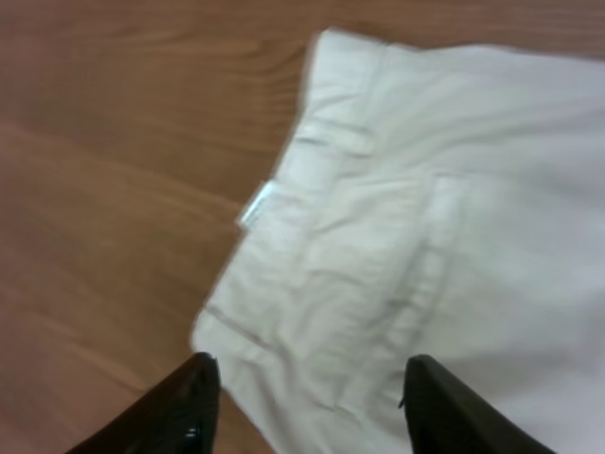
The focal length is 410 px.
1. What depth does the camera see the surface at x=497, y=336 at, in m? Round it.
Maybe 0.22 metres.
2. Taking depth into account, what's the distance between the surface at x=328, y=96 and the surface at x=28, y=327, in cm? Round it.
Best guess: 38 centimetres.
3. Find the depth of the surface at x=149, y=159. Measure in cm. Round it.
Its depth is about 36 centimetres.
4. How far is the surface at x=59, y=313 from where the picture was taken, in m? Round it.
The depth is 0.40 metres.
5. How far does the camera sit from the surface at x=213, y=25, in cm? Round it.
I'd say 34 centimetres.
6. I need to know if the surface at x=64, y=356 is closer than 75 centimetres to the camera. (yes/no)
yes
